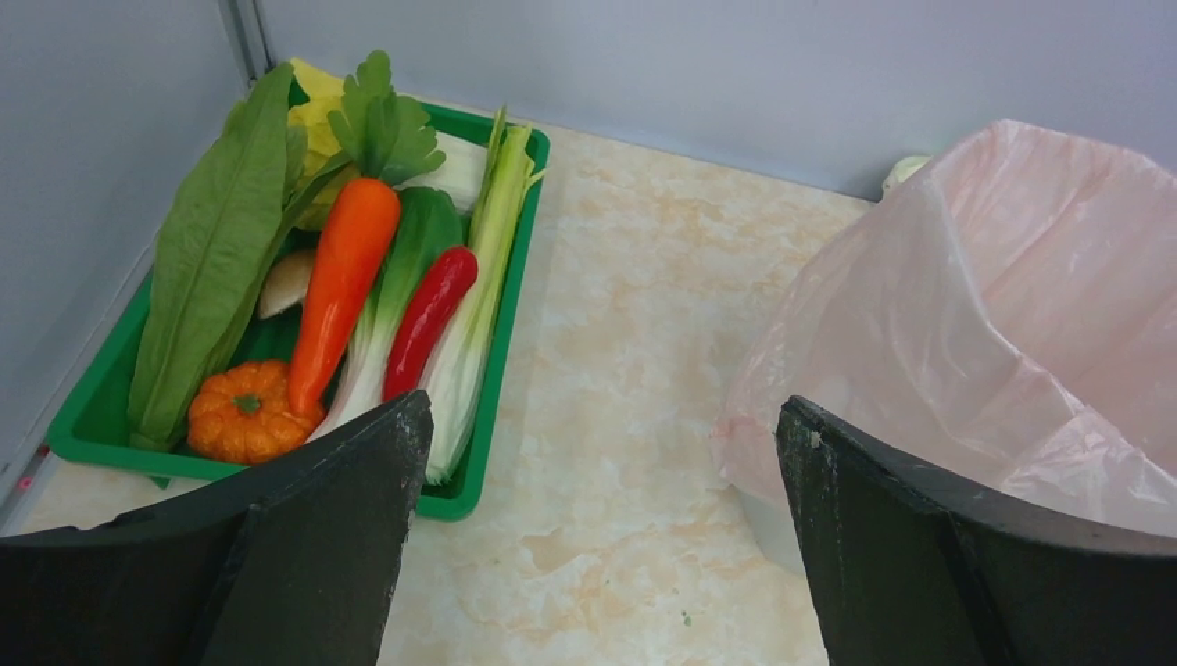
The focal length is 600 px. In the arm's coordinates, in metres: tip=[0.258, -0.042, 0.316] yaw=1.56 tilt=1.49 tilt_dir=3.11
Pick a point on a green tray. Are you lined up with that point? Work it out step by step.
Green tray: pixel (88, 429)
Going straight down, the gripper lands at: (494, 621)
Error right in the image ≈ -0.249 m
Error up in the image ≈ 0.083 m
Image right, in the arm's axes = (cos(yaw), sin(yaw)) = (cos(1.56), sin(1.56)) = (0.011, 1.000)
Image up, in the arm's axes = (-sin(yaw), cos(yaw)) = (-1.000, 0.011)
Move = error right × image right + error up × image up = -0.249 × (0.011, 1.000) + 0.083 × (-1.000, 0.011) = (-0.086, -0.248) m
Goal = tip + move = (0.258, -0.042) + (-0.086, -0.248) = (0.172, -0.290) m
Length of the move = √((-0.086)² + (-0.248)²) = 0.262 m
Lined up (within 0.02 m)? 0.262 ≥ 0.02, so no
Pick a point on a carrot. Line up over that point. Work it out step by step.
Carrot: pixel (365, 208)
Going straight down, the gripper lands at: (494, 621)
Error right in the image ≈ -0.123 m
Error up in the image ≈ 0.240 m
Image right, in the arm's axes = (cos(yaw), sin(yaw)) = (cos(1.56), sin(1.56)) = (0.011, 1.000)
Image up, in the arm's axes = (-sin(yaw), cos(yaw)) = (-1.000, 0.011)
Move = error right × image right + error up × image up = -0.123 × (0.011, 1.000) + 0.240 × (-1.000, 0.011) = (-0.241, -0.120) m
Goal = tip + move = (0.258, -0.042) + (-0.241, -0.120) = (0.017, -0.162) m
Length of the move = √((-0.241)² + (-0.120)²) = 0.269 m
Lined up before the move (within 0.02 m)? 0.269 ≥ 0.02, so no
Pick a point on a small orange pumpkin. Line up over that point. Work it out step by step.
Small orange pumpkin: pixel (247, 429)
Going straight down, the gripper lands at: (494, 621)
Error right in the image ≈ -0.164 m
Error up in the image ≈ 0.091 m
Image right, in the arm's axes = (cos(yaw), sin(yaw)) = (cos(1.56), sin(1.56)) = (0.011, 1.000)
Image up, in the arm's axes = (-sin(yaw), cos(yaw)) = (-1.000, 0.011)
Move = error right × image right + error up × image up = -0.164 × (0.011, 1.000) + 0.091 × (-1.000, 0.011) = (-0.093, -0.163) m
Goal = tip + move = (0.258, -0.042) + (-0.093, -0.163) = (0.165, -0.205) m
Length of the move = √((-0.093)² + (-0.163)²) = 0.188 m
Lined up before the move (within 0.02 m)? 0.188 ≥ 0.02, so no
